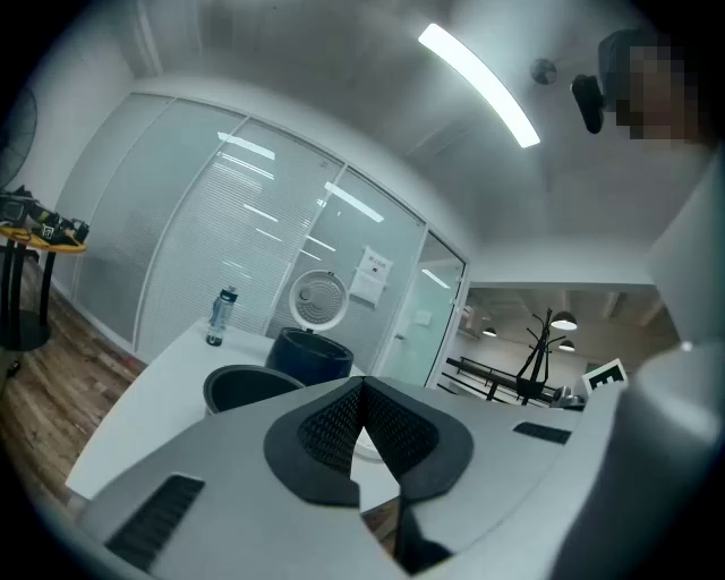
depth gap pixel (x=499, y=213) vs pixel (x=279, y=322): 0.87 metres
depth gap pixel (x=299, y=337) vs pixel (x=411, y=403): 0.58 metres
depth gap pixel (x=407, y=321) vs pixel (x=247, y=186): 0.82 metres
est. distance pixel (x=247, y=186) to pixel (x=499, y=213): 3.31 metres
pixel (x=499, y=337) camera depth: 4.06 metres
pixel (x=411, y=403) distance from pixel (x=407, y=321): 1.96 metres
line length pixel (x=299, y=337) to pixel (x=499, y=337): 5.53 metres
